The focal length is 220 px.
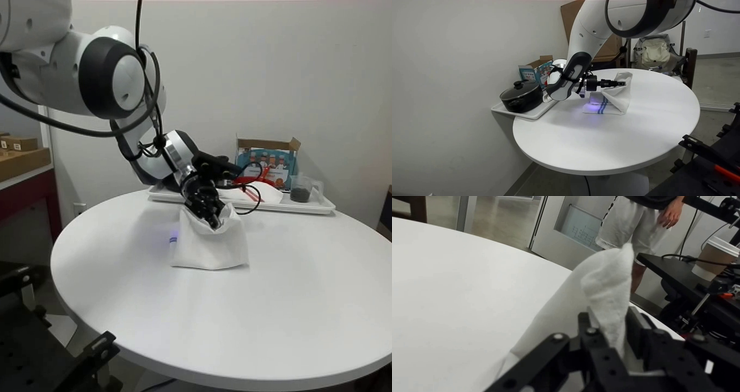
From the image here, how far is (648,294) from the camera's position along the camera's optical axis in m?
2.224

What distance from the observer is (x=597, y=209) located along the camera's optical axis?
2097 millimetres

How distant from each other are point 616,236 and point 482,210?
91.23 inches

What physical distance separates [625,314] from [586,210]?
85.46 inches

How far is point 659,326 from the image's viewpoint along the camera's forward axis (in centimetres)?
39.1

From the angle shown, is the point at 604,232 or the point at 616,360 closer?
the point at 616,360

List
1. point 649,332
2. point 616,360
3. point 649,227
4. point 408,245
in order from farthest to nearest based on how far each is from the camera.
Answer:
1. point 649,227
2. point 408,245
3. point 649,332
4. point 616,360

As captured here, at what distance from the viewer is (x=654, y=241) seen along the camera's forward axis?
1415 mm

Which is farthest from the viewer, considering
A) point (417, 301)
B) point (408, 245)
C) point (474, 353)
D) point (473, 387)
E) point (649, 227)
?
point (649, 227)

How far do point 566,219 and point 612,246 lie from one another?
0.983 metres

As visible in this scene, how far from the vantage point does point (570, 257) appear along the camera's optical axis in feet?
7.731

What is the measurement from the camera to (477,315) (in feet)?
0.855

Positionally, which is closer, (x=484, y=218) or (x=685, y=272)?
(x=685, y=272)

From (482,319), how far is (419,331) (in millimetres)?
61

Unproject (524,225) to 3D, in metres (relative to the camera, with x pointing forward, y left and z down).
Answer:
(3.151, 0.577, -0.962)

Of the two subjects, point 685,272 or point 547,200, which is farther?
point 547,200

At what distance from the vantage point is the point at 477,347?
0.729 feet

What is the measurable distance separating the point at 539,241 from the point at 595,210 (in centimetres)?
71.3

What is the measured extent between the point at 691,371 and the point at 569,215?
2.354 m

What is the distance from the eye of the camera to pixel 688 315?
442mm

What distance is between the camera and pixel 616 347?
0.486 feet

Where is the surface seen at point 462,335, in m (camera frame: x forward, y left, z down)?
(0.228, 0.105, 0.042)

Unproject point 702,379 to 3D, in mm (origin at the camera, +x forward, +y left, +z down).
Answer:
(84, -52, 32)
